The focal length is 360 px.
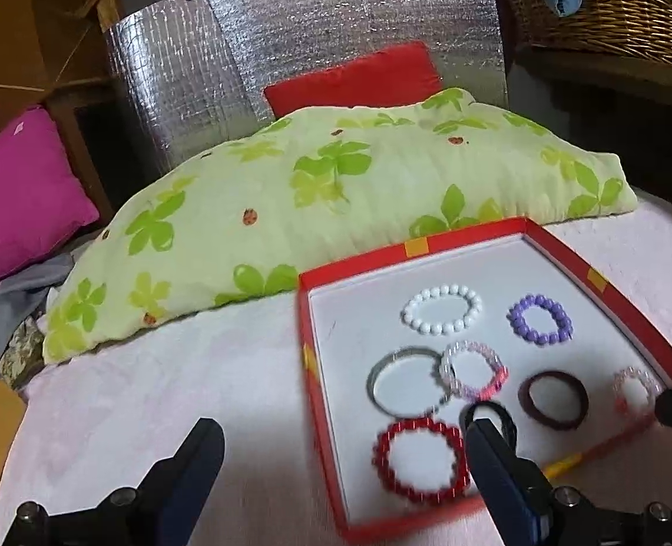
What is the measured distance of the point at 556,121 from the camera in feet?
2.817

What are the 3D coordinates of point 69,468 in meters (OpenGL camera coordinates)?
(-0.263, -0.176, -0.240)

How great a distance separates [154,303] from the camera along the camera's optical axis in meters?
0.385

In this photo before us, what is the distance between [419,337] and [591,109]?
1.034m

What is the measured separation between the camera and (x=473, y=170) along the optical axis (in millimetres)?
378

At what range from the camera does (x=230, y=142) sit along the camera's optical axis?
0.554 meters

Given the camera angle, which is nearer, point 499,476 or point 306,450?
point 499,476

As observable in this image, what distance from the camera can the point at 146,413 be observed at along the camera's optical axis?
0.941 feet

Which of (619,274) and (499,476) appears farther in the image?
(619,274)

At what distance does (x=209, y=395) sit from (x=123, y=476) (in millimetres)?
110

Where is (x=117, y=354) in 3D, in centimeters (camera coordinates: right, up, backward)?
(-27.4, -9.2, -38.4)

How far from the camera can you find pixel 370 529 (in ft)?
0.471

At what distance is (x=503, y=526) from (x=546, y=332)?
0.225 metres

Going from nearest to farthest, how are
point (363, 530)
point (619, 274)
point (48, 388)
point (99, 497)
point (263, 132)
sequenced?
point (363, 530) < point (99, 497) < point (619, 274) < point (48, 388) < point (263, 132)

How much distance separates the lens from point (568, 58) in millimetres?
554

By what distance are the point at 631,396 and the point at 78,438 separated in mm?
496

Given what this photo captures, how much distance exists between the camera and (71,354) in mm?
390

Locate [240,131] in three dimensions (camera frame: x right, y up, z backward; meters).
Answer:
(-0.250, 0.384, -0.889)

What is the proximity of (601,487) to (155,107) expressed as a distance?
110.1 centimetres

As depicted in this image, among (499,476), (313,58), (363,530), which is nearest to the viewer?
(499,476)

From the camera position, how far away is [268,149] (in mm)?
471

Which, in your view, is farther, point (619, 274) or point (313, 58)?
point (313, 58)

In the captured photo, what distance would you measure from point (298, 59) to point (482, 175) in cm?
65.0
